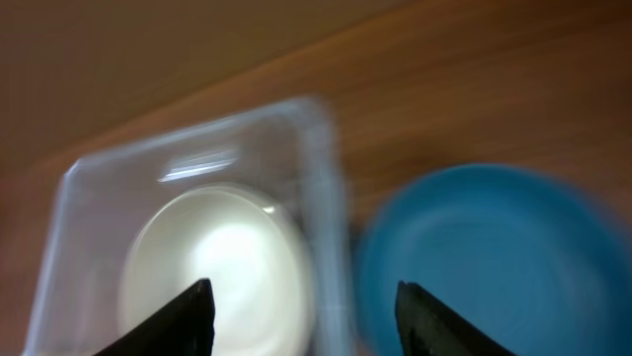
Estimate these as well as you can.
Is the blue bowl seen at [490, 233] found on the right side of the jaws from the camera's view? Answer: Yep.
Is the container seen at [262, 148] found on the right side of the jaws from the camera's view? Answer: Nope.
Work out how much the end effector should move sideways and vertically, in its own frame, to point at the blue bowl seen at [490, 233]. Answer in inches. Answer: The alignment correction needed for the blue bowl seen at [490, 233] in the gripper frame is 6.5 in to the right and 4.0 in down.
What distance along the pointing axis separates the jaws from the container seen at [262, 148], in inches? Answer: Approx. 8.5 in.
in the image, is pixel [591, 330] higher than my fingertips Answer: Nope.
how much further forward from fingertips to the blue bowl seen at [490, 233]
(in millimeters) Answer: 178 mm from the fingertips.
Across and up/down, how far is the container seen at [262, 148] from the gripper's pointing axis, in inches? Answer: Go 2.0 in to the left and 1.2 in down.
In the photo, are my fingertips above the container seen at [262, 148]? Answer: Nope.
